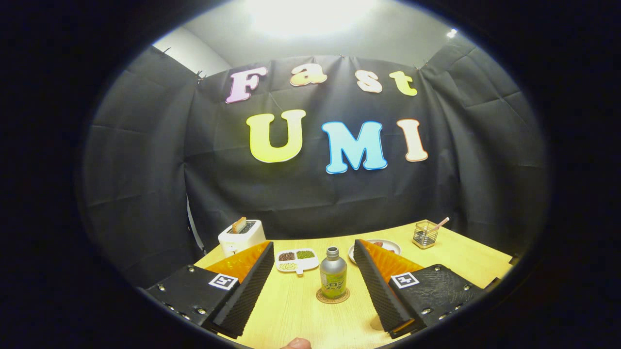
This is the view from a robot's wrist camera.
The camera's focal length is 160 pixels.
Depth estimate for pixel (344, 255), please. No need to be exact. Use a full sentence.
In this image, the depth of pixel (344, 255) is roughly 21 inches.
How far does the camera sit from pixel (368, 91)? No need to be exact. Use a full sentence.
Along the camera's viewing axis, pixel (368, 91) is 32 inches out.
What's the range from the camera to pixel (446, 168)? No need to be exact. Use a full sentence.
Pixel (446, 168) appears at a camera distance of 32 inches.
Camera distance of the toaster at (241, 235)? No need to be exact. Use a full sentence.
The camera sees the toaster at (241, 235) at a depth of 17 inches.
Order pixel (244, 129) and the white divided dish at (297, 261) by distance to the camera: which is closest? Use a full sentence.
Checking pixel (244, 129) against the white divided dish at (297, 261), the one with less depth is the white divided dish at (297, 261).
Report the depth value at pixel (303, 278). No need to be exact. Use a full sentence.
The image puts pixel (303, 278) at a depth of 16 inches.
